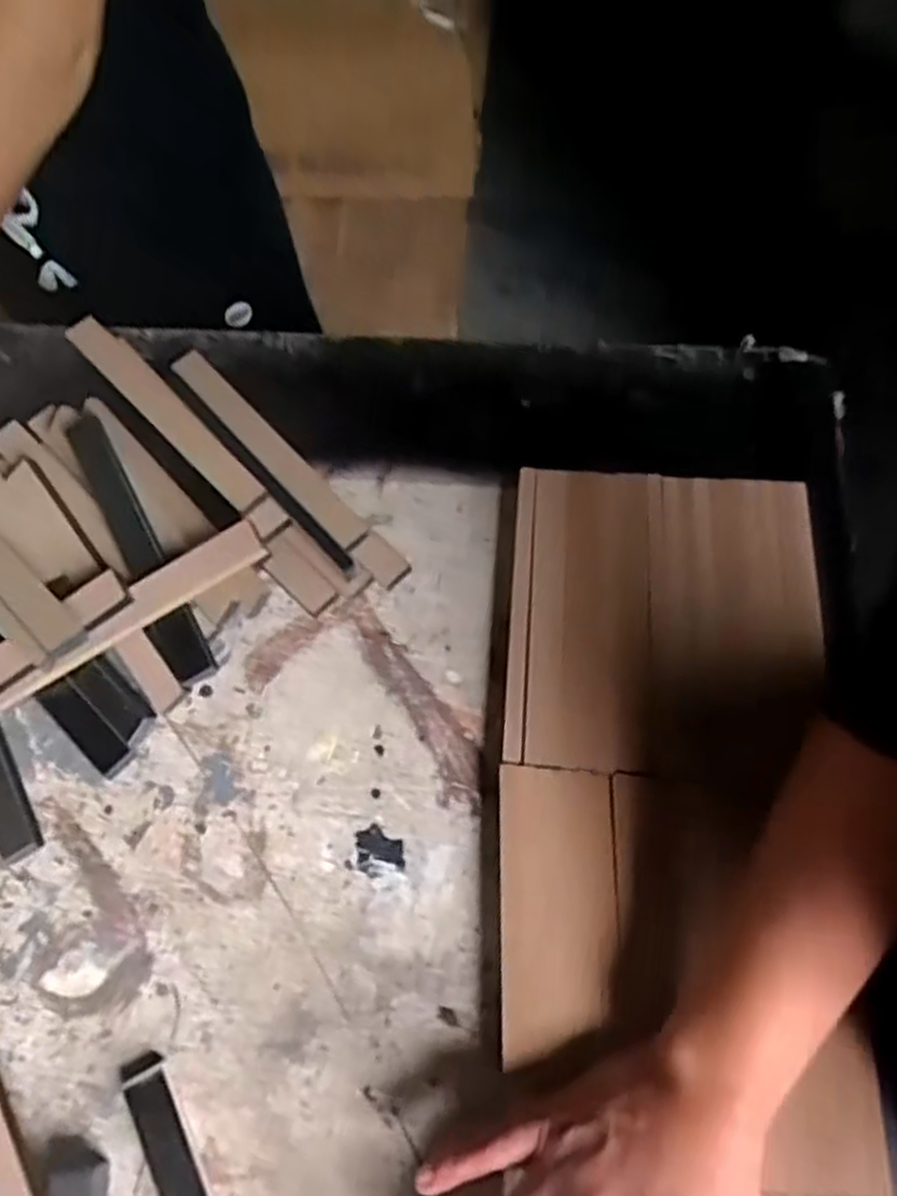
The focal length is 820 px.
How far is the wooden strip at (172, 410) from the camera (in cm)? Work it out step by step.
Edges: (78, 324), (257, 503)
True size ≈ 15.3 cm
Size in the image = √((257 - 78)² + (503 - 324)²) = 253 px
Depth = focal length × true size / size in the image = 820 × 15.3 / 253 = 49.6 cm
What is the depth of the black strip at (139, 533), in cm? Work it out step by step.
Edges: (72, 419), (197, 679)
True size ≈ 16.1 cm
Size in the image = √((197 - 72)² + (679 - 419)²) = 288 px
Depth = focal length × true size / size in the image = 820 × 16.1 / 288 = 45.8 cm
